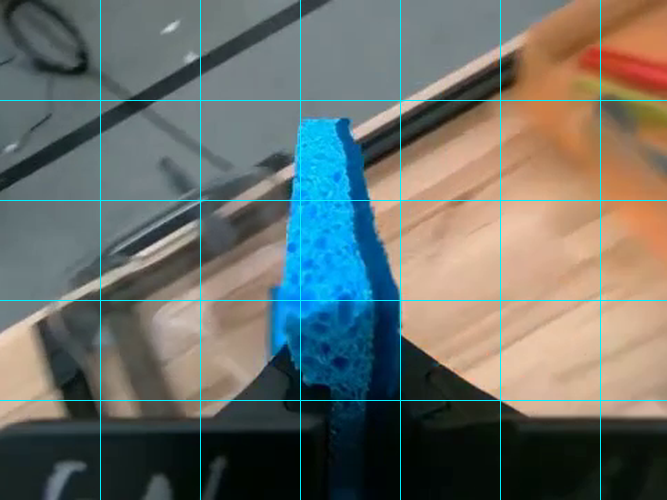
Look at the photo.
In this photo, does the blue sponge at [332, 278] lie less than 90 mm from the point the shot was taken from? Yes.
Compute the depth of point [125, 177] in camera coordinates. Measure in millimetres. Roughly 1403 mm.
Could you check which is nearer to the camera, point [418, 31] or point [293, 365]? Going with point [293, 365].
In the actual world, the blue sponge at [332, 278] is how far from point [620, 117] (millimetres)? Just about 370 mm.
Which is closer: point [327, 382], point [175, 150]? Point [327, 382] is the nearer one.
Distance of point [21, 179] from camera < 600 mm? No.
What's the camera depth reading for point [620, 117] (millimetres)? Close to 352 mm.
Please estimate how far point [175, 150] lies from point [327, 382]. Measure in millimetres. ~1482 mm
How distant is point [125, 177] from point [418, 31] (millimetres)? Around 1052 mm, point to point.
